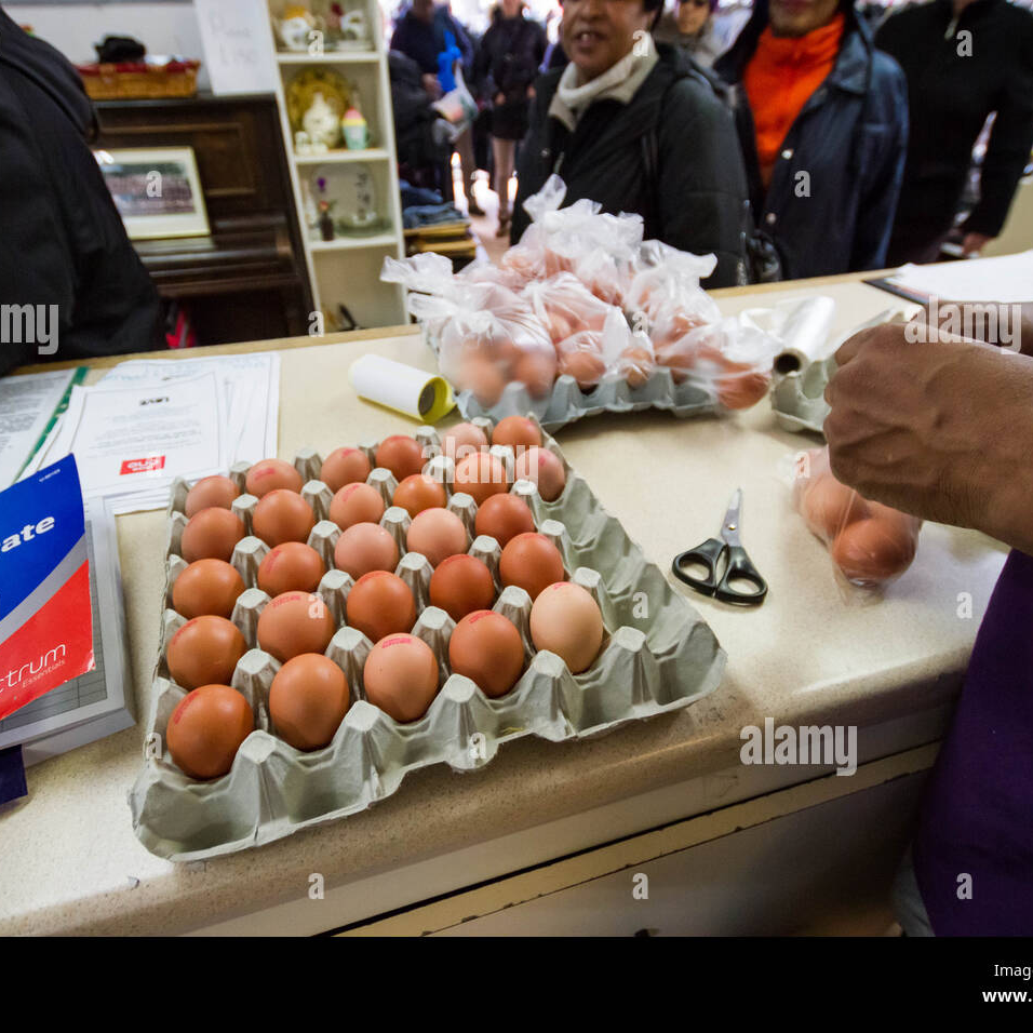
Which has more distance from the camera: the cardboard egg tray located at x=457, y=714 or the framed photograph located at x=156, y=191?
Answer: My answer is the framed photograph.
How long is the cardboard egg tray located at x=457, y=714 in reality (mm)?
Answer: Around 309 mm long.
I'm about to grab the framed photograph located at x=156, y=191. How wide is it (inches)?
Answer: About 11 in across.
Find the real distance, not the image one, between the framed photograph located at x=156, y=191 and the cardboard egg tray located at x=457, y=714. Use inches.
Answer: Just about 59 in.
